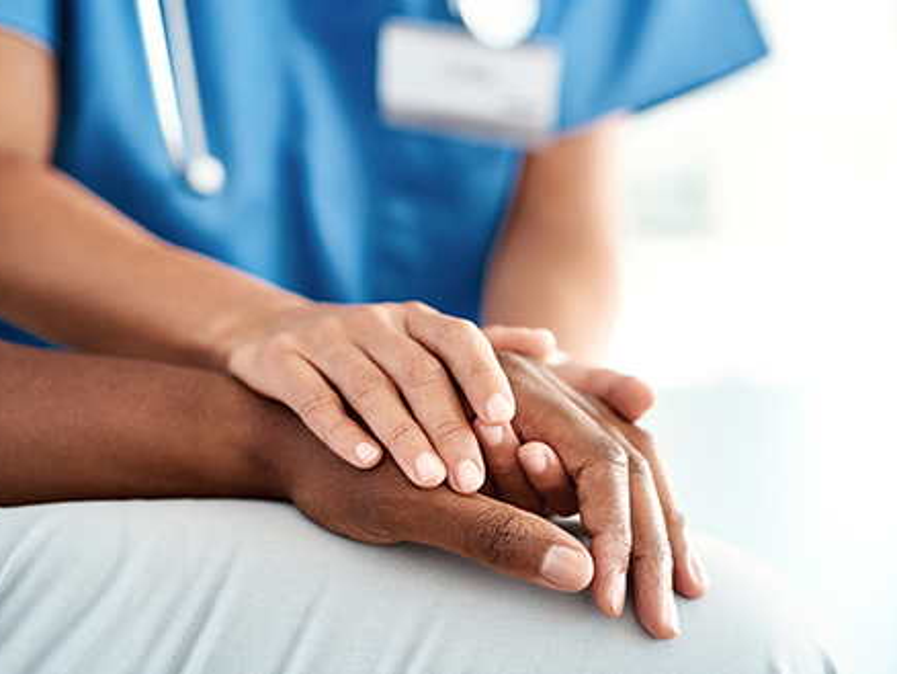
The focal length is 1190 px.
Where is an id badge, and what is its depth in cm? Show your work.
Pixel: (467, 85)
Opposite edges: (377, 66), (560, 103)
Size in pixels = √((560 - 377)² + (103 - 66)²) = 187 px
Actual size ≈ 8.4 cm
Depth = focal length · actual size / size in pixels = 1190 · 8.4 / 187 = 53.5 cm
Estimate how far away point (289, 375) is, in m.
0.318
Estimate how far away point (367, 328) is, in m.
0.328
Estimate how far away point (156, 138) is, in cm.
47.1
